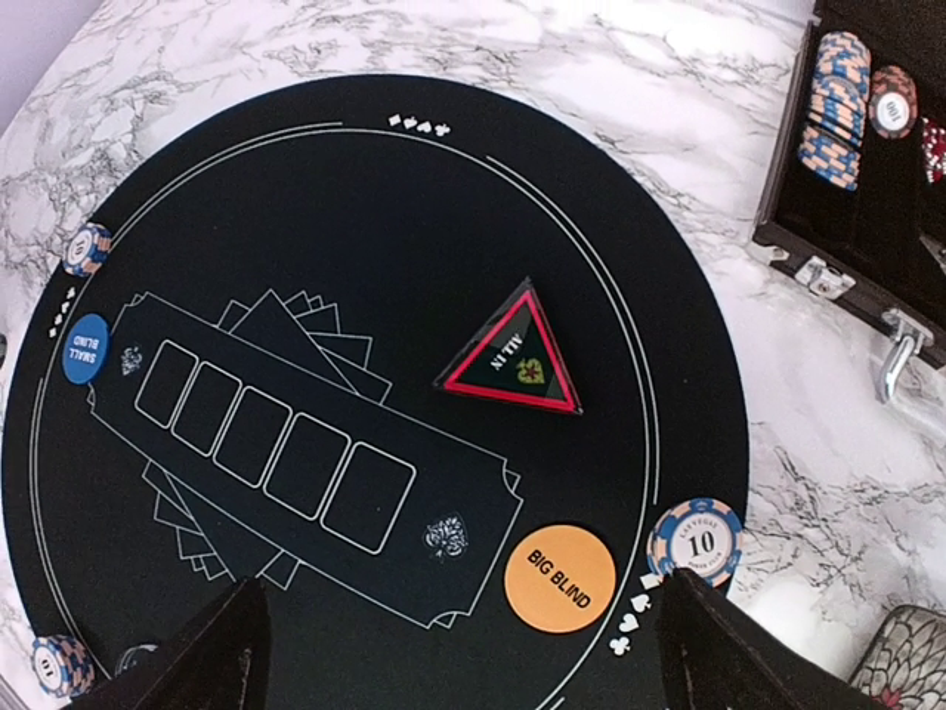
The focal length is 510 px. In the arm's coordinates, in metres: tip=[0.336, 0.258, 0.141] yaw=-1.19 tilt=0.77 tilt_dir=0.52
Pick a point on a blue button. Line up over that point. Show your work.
Blue button: pixel (86, 343)
Spot straight below the gripper: (501, 555)
Offset right in the image ≈ -0.270 m
Offset up in the image ≈ 0.112 m
Image right, in the arm's axes = (cos(yaw), sin(yaw)) = (cos(-1.19), sin(-1.19)) = (0.372, -0.928)
Image up, in the arm's axes = (-sin(yaw), cos(yaw)) = (0.928, 0.372)
Move = offset right × image right + offset up × image up = -0.270 × (0.372, -0.928) + 0.112 × (0.928, 0.372) = (0.003, 0.292) m
Target = tip + move = (0.336, 0.258) + (0.003, 0.292) = (0.339, 0.550) m
Length of the move = √(0.003² + 0.292²) = 0.292 m
Already lined up (within 0.02 m)? 0.292 ≥ 0.02, so no
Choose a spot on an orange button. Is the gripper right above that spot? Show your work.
Orange button: pixel (559, 570)
Spot straight below the gripper: (501, 555)
Offset right in the image ≈ 0.026 m
Offset up in the image ≈ -0.007 m
Image right, in the arm's axes = (cos(yaw), sin(yaw)) = (cos(-1.19), sin(-1.19)) = (0.372, -0.928)
Image up, in the arm's axes = (-sin(yaw), cos(yaw)) = (0.928, 0.372)
Move = offset right × image right + offset up × image up = 0.026 × (0.372, -0.928) + (-0.007) × (0.928, 0.372) = (0.003, -0.027) m
Target = tip + move = (0.336, 0.258) + (0.003, -0.027) = (0.339, 0.231) m
Length of the move = √(0.003² + (-0.027)²) = 0.027 m
Lined up (within 0.02 m)? 0.027 ≥ 0.02, so no
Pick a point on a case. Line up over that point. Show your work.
Case: pixel (849, 244)
Spot straight below the gripper: (501, 555)
Offset right in the image ≈ 0.177 m
Offset up in the image ≈ 0.127 m
Image right, in the arm's axes = (cos(yaw), sin(yaw)) = (cos(-1.19), sin(-1.19)) = (0.372, -0.928)
Image up, in the arm's axes = (-sin(yaw), cos(yaw)) = (0.928, 0.372)
Move = offset right × image right + offset up × image up = 0.177 × (0.372, -0.928) + 0.127 × (0.928, 0.372) = (0.184, -0.117) m
Target = tip + move = (0.336, 0.258) + (0.184, -0.117) = (0.520, 0.141) m
Length of the move = √(0.184² + (-0.117)²) = 0.218 m
Already lined up (within 0.02 m)? 0.218 ≥ 0.02, so no
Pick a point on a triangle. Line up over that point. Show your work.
Triangle: pixel (510, 363)
Spot straight below the gripper: (501, 555)
Offset right in the image ≈ 0.007 m
Offset up in the image ≈ 0.087 m
Image right, in the arm's axes = (cos(yaw), sin(yaw)) = (cos(-1.19), sin(-1.19)) = (0.372, -0.928)
Image up, in the arm's axes = (-sin(yaw), cos(yaw)) = (0.928, 0.372)
Move = offset right × image right + offset up × image up = 0.007 × (0.372, -0.928) + 0.087 × (0.928, 0.372) = (0.083, 0.026) m
Target = tip + move = (0.336, 0.258) + (0.083, 0.026) = (0.419, 0.284) m
Length of the move = √(0.083² + 0.026²) = 0.087 m
Already lined up (within 0.02 m)? 0.087 ≥ 0.02, so no
